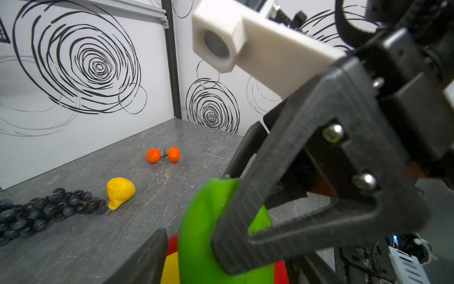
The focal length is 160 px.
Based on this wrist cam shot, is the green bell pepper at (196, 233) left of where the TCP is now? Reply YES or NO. YES
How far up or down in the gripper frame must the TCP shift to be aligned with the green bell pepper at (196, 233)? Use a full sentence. Viewed through the wrist-mounted camera, the green bell pepper at (196, 233) is displaced vertically from the gripper's boresight by 2.3 cm up.
